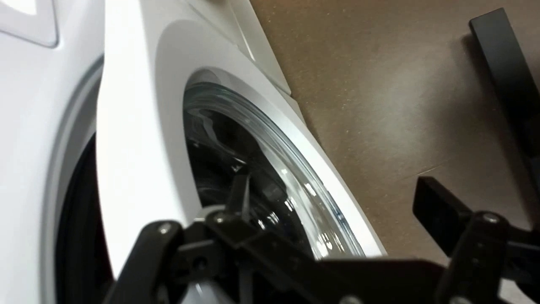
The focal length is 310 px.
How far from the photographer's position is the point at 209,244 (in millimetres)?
112

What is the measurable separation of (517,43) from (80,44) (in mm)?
866

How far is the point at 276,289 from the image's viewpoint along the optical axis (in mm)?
83

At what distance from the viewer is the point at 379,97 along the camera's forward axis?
87.2 centimetres

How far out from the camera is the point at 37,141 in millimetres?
176

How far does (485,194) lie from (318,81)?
52.9 cm

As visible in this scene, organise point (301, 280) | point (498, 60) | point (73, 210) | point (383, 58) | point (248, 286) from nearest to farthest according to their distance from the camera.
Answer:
point (301, 280), point (248, 286), point (73, 210), point (498, 60), point (383, 58)

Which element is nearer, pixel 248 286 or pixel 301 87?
pixel 248 286

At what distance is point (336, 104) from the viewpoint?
35.98 inches

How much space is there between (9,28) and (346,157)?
80.4 cm

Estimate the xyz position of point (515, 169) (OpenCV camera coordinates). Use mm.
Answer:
(586, 40, 747)

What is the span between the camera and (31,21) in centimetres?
20.4

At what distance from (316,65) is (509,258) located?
88.7 centimetres

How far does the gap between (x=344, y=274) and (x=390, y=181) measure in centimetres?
81.7

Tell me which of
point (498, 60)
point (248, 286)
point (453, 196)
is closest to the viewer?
point (248, 286)

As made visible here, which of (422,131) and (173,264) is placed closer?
(173,264)

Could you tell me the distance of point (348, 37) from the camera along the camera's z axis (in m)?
0.92

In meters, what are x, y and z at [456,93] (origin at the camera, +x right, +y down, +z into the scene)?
(0.478, -0.155, 0.804)

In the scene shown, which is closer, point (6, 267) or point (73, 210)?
point (6, 267)

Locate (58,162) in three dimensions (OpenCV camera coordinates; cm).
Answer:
(-12.6, 0.6, 18.2)

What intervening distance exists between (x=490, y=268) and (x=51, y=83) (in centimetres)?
24.3

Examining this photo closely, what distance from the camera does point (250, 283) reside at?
9.9 cm

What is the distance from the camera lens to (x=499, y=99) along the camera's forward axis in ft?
2.36
